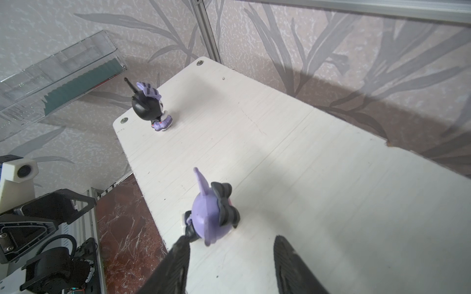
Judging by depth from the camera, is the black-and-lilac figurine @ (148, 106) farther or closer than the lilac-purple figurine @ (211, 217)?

Farther.

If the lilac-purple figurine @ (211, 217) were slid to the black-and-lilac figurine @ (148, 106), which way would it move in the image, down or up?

Up.

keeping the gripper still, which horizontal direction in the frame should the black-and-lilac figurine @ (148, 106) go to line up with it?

Right.

